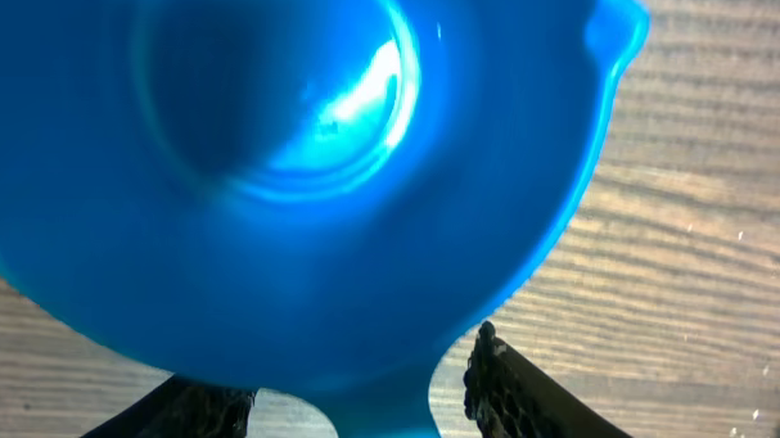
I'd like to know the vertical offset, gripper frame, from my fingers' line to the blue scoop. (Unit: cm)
4.0 cm up.
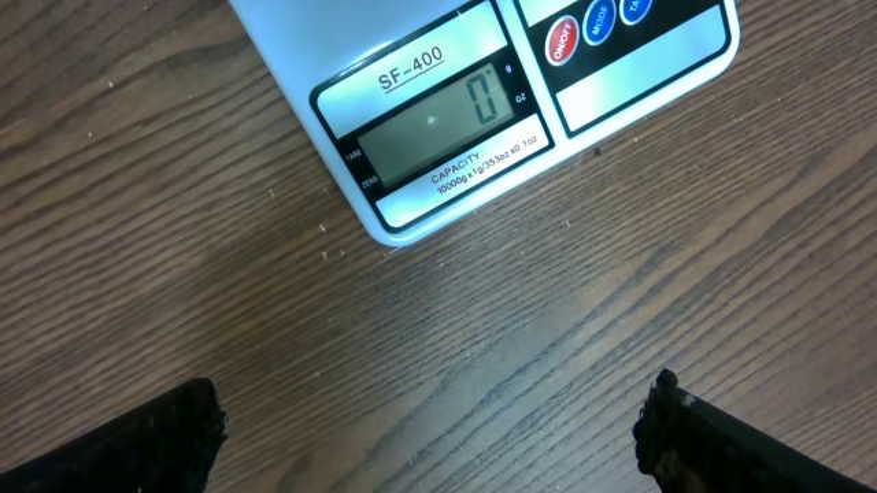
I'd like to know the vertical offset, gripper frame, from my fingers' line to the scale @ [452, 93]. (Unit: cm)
5.3 cm up.
